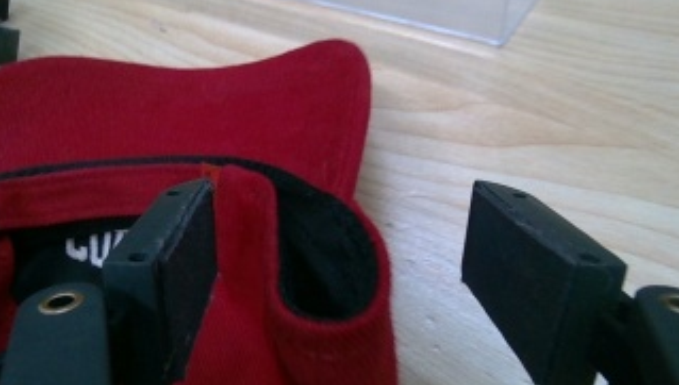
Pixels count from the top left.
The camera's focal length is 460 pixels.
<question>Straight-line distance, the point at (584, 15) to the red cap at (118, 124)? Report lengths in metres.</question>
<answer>I'd say 0.219 m.</answer>
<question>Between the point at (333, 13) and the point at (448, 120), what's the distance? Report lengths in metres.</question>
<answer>Somewhere around 0.101 m.</answer>
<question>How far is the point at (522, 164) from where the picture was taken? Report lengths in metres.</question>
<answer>0.178 m from the camera.</answer>
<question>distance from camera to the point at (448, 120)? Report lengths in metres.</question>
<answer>It's 0.196 m away.</answer>
